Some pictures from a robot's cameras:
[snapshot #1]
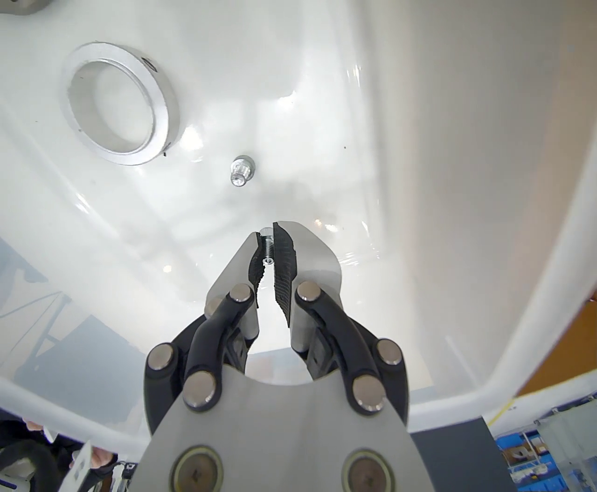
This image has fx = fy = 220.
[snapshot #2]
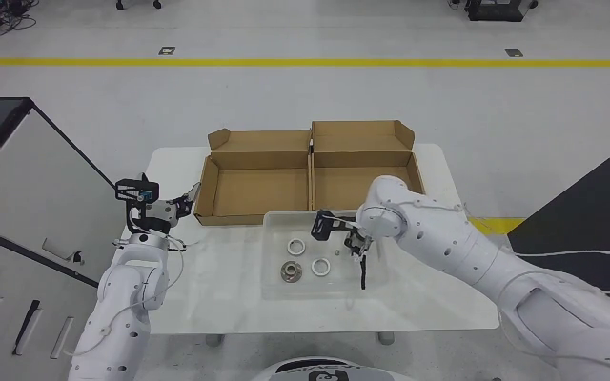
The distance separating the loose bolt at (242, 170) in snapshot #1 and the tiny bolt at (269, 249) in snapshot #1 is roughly 4.4 cm.
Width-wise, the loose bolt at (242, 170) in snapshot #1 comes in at 1.3 cm.
